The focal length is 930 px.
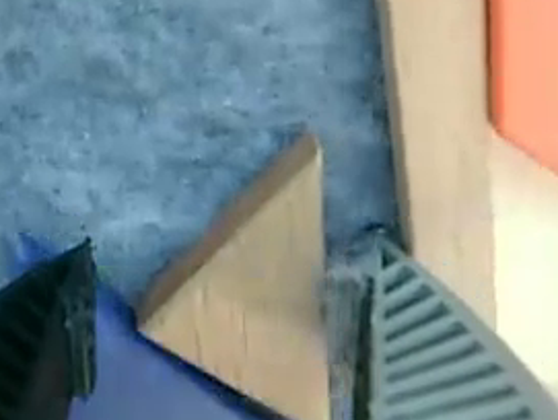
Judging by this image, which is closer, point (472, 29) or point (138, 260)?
point (472, 29)

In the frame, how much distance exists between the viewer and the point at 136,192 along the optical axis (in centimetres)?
11.1

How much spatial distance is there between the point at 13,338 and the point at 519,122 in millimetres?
60

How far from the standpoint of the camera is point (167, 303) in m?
0.112

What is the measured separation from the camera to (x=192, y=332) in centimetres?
11.4

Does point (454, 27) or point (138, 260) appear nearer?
point (454, 27)

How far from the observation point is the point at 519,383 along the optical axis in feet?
0.330

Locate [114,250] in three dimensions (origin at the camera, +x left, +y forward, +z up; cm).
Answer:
(2.1, 11.6, -0.5)

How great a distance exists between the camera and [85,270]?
0.115 m

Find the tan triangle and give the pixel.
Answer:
(254, 299)

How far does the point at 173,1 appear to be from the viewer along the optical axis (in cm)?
9.6

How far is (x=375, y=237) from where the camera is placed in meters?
0.116

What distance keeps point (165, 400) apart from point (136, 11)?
51 millimetres

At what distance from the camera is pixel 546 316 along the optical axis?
12.5 cm

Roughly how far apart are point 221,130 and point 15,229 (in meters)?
0.029

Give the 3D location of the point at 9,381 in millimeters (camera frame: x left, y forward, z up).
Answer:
(29, 100, -19)
